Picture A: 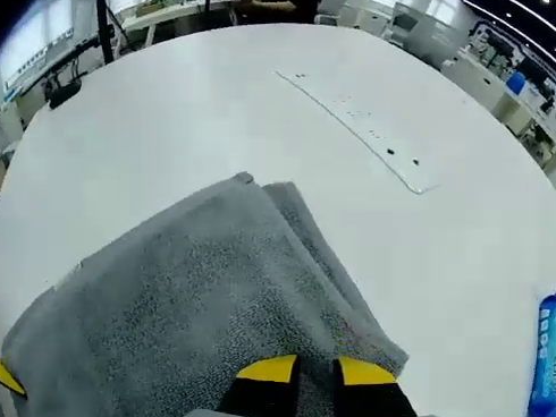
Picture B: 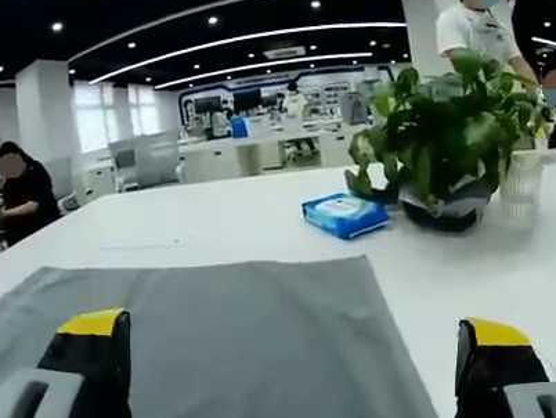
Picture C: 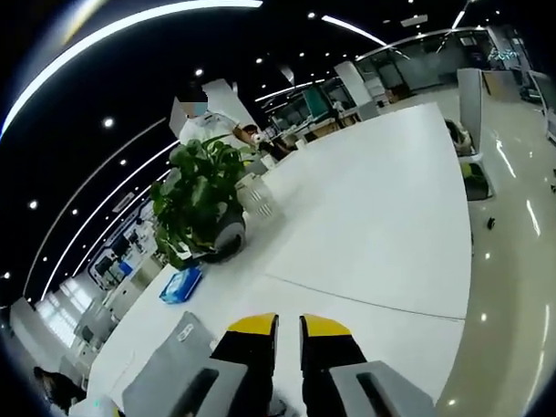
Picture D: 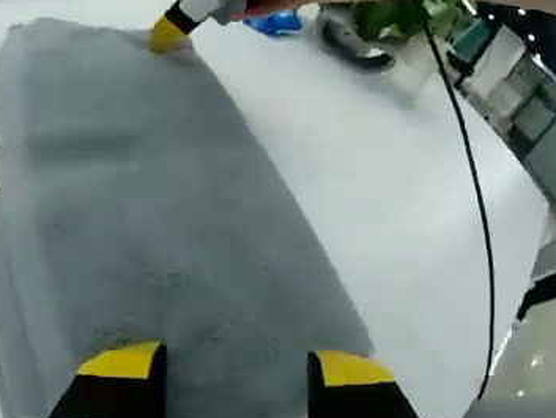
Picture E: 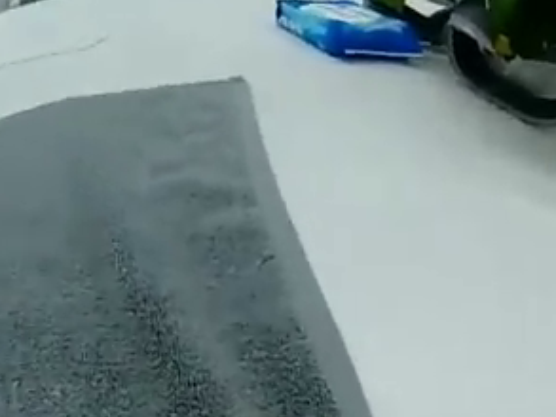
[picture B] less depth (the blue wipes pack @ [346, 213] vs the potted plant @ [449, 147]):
the potted plant
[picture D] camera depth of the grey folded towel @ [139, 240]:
15.3 cm
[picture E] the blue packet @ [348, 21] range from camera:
39.6 cm
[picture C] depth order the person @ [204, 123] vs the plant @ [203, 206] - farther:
the person
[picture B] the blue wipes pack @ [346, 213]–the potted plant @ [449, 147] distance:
23.1 cm
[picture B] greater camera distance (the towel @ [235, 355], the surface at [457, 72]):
the surface at [457, 72]
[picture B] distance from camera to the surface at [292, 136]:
292.1 cm
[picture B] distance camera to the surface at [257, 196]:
88.3 cm
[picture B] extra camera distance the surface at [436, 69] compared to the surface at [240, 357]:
244.1 cm
